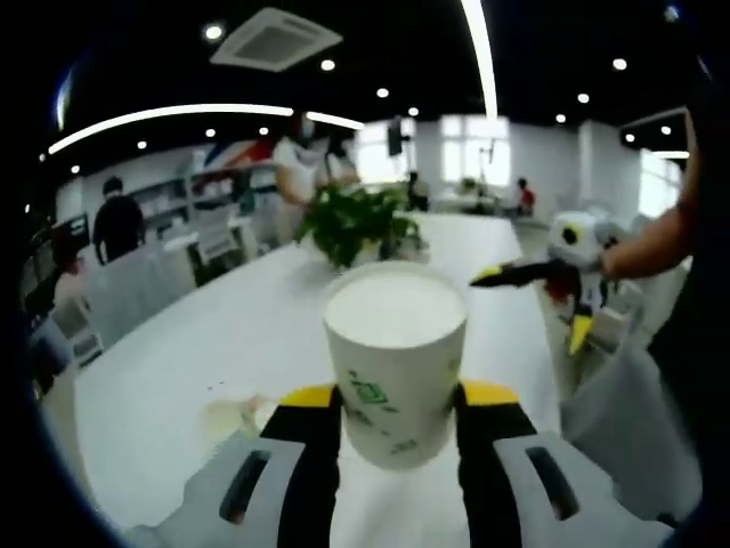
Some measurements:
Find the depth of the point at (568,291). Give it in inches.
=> 10.4 inches.
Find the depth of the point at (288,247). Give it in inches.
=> 48.5 inches.
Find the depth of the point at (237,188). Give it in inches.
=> 129.0 inches.
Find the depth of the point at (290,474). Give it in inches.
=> 1.8 inches.
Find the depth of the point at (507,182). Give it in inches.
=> 180.1 inches.
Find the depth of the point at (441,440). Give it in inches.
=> 4.0 inches.
